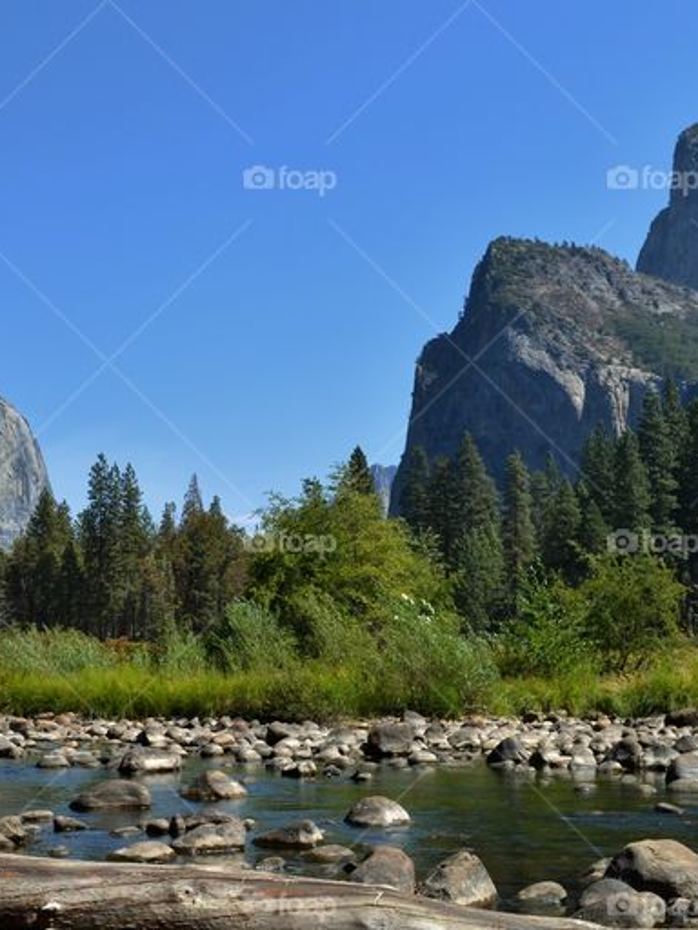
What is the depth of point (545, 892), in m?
7.531
